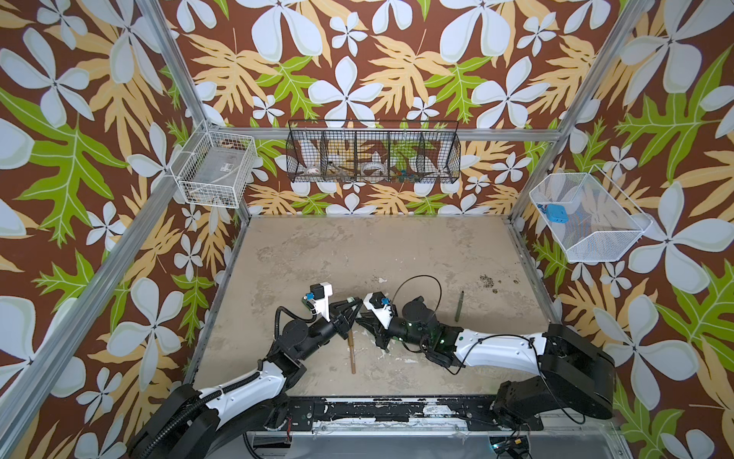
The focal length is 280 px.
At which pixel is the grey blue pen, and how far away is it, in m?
(457, 313), 0.942 m
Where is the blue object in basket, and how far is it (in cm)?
(556, 214), 86.7 cm
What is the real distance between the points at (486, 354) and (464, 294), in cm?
46.0
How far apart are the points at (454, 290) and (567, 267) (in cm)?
37.5
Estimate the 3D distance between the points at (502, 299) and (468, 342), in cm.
48.0
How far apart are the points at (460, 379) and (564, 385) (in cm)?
42.7
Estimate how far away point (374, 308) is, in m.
0.675
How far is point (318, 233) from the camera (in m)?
1.167
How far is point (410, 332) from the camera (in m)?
0.643
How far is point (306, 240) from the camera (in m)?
1.151
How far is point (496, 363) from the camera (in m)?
0.544
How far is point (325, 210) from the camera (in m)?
1.245
